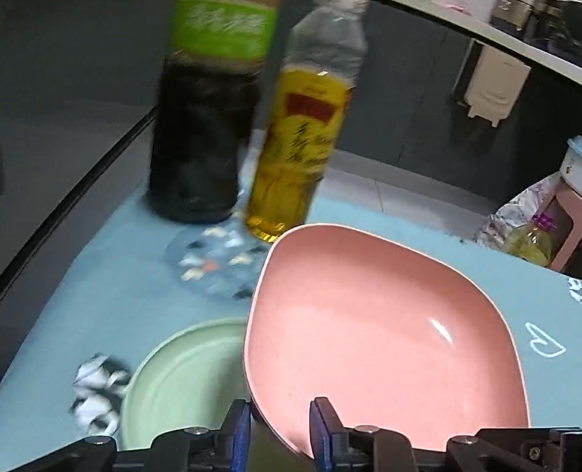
Prompt: how far away is the pink plate at <372, 343> from the green plate at <180, 379>
Give it in cm.
Response: around 11.3 centimeters

Prompt: Between the green plate at <180, 379> and the spot at pixel <541, 276>, which is at greater depth?
Response: the spot at pixel <541, 276>

Prompt: How much distance lies between the spot at pixel <194, 272> and the spot at pixel <541, 276>, point to point (cm)?
Response: around 41.1 centimeters

Prompt: Nearer to camera: the spot at pixel <127, 393>, or the spot at pixel <194, 272>?
Response: the spot at pixel <127, 393>

Prompt: The spot at pixel <376, 341> and the spot at pixel <575, 171>: which one is nearer to the camera?
Response: the spot at pixel <376, 341>

Prompt: Which is closer: the pink plate at <372, 343>, the spot at pixel <374, 214>?
Response: the pink plate at <372, 343>

